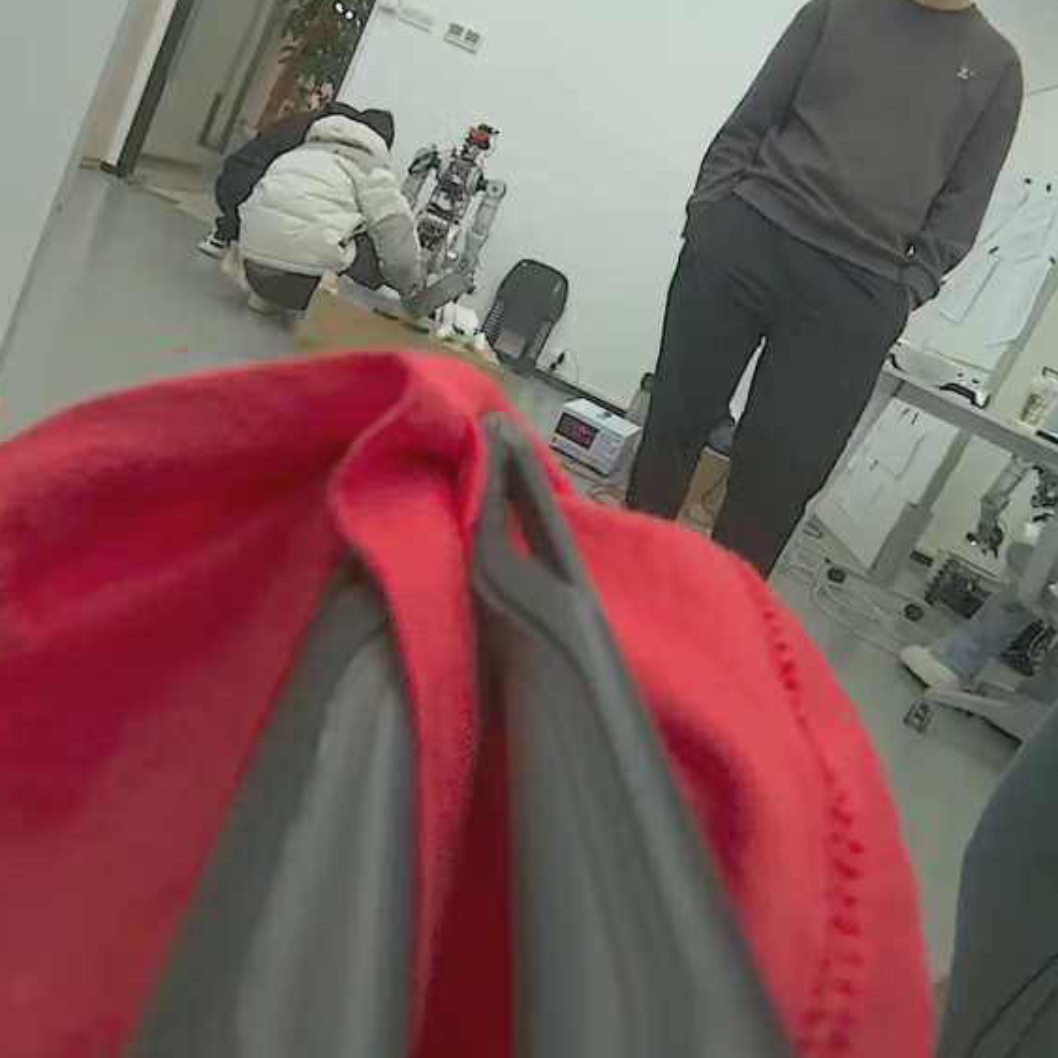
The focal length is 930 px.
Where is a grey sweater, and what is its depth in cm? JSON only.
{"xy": [852, 183], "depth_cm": 186.2}
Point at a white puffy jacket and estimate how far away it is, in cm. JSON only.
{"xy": [326, 211], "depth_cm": 312.0}
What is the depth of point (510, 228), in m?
4.357
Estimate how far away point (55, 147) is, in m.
1.054
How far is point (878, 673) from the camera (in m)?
2.556
